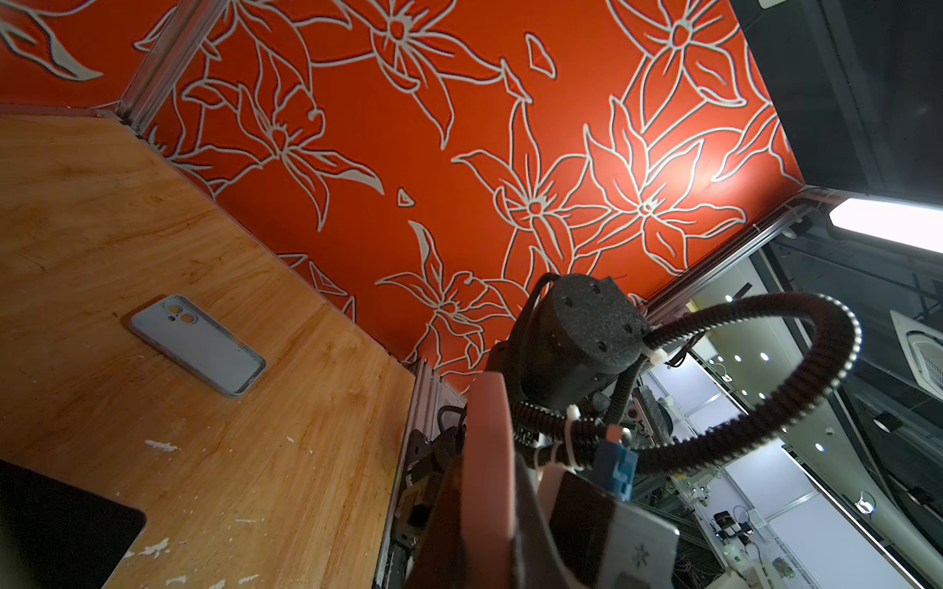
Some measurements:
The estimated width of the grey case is 3in.
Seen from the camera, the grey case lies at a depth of 17in.
